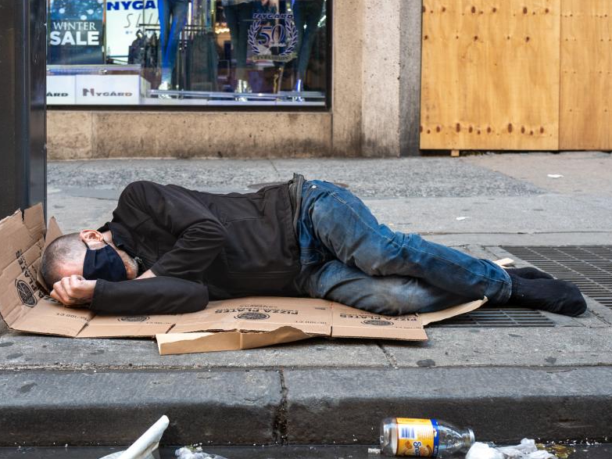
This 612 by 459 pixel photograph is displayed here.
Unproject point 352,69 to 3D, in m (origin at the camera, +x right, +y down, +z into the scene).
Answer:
(0.48, -1.62, 9.28)

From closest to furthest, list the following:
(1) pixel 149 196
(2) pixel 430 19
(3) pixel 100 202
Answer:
(1) pixel 149 196, (3) pixel 100 202, (2) pixel 430 19

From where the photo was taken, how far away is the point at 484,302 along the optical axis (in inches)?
149

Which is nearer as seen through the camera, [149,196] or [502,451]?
[502,451]

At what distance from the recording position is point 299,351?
3.29m

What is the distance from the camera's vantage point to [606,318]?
12.3ft

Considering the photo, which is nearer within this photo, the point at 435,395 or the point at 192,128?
the point at 435,395

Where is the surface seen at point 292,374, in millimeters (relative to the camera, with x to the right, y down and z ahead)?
(-44, 482, 3034)

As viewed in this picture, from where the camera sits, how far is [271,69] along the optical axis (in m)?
9.59

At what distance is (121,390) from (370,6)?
6933mm

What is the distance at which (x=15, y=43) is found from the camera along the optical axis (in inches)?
143

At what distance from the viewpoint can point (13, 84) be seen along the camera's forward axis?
3.64 metres

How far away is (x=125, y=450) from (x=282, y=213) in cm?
137

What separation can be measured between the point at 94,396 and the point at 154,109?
6.92 m

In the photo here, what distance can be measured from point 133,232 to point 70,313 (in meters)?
0.41

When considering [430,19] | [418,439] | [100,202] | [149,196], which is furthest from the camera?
[430,19]

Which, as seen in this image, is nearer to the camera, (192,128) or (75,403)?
(75,403)

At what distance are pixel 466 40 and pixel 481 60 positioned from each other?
0.26 m

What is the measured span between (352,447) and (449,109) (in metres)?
6.92

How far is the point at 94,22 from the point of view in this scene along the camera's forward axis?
9503 mm

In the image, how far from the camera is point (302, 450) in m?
2.84

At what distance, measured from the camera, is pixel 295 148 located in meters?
9.42

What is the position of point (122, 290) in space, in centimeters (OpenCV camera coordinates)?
(-69, 23, 344)
